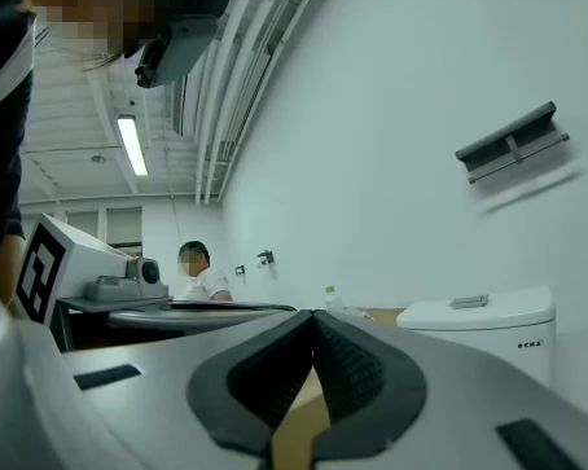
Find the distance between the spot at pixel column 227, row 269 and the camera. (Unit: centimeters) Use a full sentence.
From the lens, the spot at pixel column 227, row 269 is about 360.1 centimeters away.
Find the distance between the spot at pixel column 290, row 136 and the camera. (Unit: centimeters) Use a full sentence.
From the lens, the spot at pixel column 290, row 136 is about 127.6 centimeters away.
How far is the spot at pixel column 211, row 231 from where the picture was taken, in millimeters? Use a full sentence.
The depth of the spot at pixel column 211, row 231 is 3698 millimeters.
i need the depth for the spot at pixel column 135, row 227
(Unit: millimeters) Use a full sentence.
The estimated depth of the spot at pixel column 135, row 227 from the camera is 3245 millimeters.
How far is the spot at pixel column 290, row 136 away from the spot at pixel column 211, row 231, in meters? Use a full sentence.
The spot at pixel column 290, row 136 and the spot at pixel column 211, row 231 are 2.959 meters apart.
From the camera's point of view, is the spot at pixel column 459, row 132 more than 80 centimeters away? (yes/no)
no
